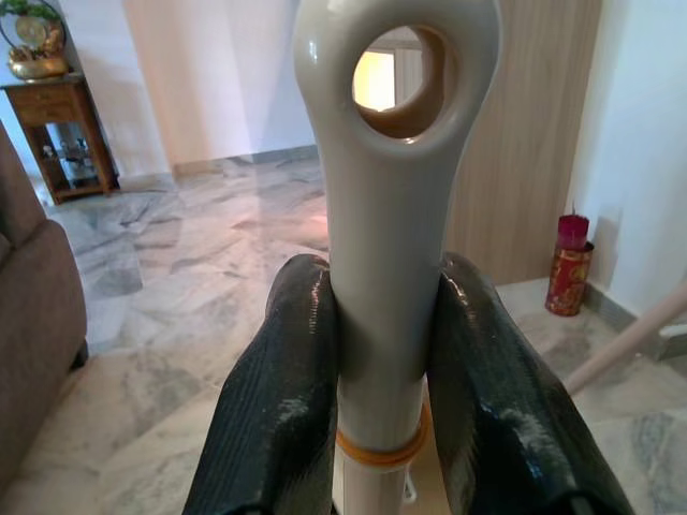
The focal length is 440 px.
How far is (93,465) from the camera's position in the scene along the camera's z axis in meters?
0.982

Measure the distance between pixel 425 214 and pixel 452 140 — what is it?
0.45 inches

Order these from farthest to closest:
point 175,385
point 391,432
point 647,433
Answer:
point 175,385 → point 647,433 → point 391,432

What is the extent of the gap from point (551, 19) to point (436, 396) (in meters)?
1.304

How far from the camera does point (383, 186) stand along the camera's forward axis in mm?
63

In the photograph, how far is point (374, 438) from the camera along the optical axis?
3.83 inches

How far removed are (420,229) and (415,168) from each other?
10 mm

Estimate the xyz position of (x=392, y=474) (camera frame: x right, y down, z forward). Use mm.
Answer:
(12, 56, 110)

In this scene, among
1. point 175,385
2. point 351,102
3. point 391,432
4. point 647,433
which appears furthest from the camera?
point 175,385

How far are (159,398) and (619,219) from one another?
131.9 centimetres

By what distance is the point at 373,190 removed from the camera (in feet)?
0.209

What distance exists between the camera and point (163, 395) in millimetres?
1151

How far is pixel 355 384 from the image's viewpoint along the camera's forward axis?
87 mm

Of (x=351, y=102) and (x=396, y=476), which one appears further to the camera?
(x=396, y=476)

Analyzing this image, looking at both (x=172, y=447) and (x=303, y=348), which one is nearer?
(x=303, y=348)

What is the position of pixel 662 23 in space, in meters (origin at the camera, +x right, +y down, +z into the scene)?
(0.709, -0.520, 0.971)

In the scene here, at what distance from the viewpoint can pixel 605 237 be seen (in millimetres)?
1222

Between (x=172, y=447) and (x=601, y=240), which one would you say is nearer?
(x=172, y=447)

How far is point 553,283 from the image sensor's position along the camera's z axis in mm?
1275

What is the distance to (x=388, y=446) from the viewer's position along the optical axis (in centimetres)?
10.0

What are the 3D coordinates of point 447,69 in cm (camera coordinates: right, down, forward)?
(1.5, -2.8, 6.5)

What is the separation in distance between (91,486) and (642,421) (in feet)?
4.031

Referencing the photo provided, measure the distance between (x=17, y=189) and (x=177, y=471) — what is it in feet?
2.435
